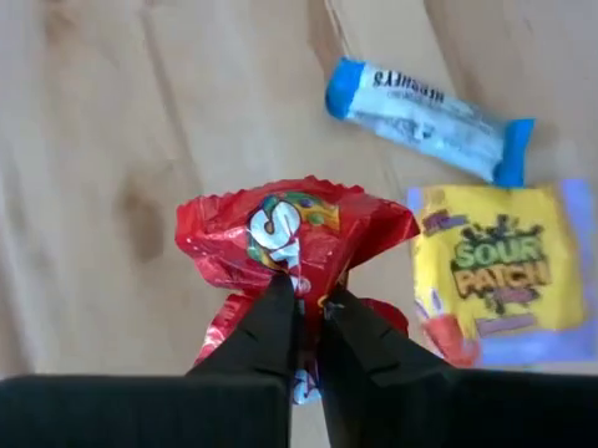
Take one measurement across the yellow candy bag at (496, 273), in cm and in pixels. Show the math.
Actual size ≈ 7.9 cm
Edge pixels: (415, 277), (589, 269)
Size in the image = √((589 - 415)² + (277 - 269)²) = 174 px
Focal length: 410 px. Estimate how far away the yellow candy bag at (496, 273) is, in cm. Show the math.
Depth = focal length · actual size / size in the image = 410 · 7.9 / 174 = 18.6 cm
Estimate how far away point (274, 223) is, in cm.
9.7
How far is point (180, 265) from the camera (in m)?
0.180
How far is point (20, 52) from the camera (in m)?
0.190
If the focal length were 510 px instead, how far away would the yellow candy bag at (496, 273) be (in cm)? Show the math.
Depth = focal length · actual size / size in the image = 510 · 7.9 / 174 = 23.2 cm
